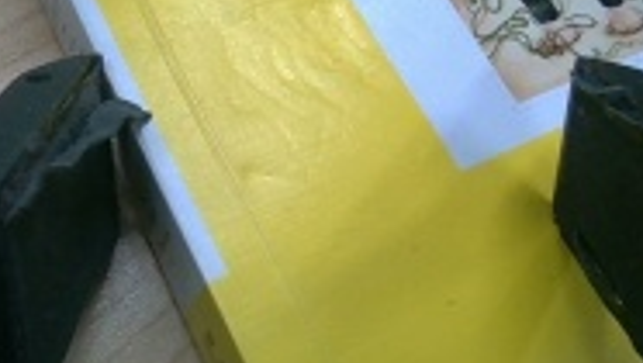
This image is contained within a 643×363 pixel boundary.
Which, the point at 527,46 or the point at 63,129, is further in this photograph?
the point at 527,46

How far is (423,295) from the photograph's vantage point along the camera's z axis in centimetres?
9.9

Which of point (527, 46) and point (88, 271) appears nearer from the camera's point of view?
point (88, 271)

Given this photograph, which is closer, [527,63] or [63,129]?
[63,129]

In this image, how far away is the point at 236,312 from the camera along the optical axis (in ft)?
0.297

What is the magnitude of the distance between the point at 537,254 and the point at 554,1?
46mm

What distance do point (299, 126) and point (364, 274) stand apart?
0.87 inches

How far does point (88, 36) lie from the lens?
100mm

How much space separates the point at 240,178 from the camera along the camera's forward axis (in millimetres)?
98

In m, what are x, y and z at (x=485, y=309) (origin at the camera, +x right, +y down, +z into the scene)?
(0.021, 0.017, 0.101)

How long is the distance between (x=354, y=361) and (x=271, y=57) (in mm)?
43

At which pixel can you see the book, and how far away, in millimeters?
(302, 57), 108 millimeters

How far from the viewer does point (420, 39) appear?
0.116 m

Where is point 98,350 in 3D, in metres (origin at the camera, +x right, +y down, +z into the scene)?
(-0.029, 0.022, 0.098)

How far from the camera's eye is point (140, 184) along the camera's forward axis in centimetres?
10.0

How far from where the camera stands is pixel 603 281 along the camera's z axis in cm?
9.2

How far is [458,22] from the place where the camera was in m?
0.119

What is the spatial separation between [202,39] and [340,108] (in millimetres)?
22
